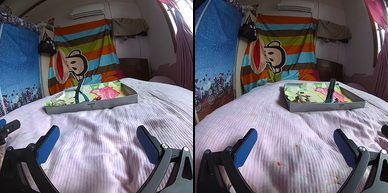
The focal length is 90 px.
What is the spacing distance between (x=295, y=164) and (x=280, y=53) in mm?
1688

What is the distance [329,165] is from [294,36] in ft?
6.32

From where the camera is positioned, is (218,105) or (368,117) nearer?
(368,117)

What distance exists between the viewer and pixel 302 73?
1.48 meters

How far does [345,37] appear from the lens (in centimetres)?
139.7

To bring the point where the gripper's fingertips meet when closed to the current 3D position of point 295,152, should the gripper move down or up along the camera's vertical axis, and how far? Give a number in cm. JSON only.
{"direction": "down", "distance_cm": 4.4}

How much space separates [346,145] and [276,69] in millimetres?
1520

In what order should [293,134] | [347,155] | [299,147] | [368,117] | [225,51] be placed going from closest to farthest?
[347,155], [299,147], [293,134], [368,117], [225,51]

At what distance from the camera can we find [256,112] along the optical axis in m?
0.20

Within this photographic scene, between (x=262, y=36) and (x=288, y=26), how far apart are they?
1.890ft

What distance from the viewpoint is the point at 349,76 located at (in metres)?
1.53

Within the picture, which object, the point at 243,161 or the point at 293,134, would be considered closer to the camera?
the point at 243,161

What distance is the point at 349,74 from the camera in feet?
5.07

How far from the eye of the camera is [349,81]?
1529 millimetres

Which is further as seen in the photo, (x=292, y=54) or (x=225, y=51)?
(x=292, y=54)

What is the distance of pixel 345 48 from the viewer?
1609mm

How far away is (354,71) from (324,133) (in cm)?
169.0

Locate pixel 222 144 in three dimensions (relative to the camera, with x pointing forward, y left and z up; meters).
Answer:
(0.091, 0.101, -0.066)

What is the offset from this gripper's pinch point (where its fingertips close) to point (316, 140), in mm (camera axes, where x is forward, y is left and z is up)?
(41, -45, -46)

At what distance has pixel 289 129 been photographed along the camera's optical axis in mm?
182

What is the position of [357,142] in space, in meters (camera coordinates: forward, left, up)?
(0.161, -0.162, -0.112)

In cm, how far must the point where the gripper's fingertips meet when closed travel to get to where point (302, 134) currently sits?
6.4

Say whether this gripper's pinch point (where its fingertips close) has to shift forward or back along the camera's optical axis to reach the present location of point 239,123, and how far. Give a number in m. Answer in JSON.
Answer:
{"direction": "forward", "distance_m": 0.019}

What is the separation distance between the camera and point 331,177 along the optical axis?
0.08 metres

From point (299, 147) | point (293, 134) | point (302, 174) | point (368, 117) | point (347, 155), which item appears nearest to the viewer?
point (347, 155)

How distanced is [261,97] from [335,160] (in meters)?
0.26

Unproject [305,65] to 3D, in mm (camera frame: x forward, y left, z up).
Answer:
(1535, -236, 553)
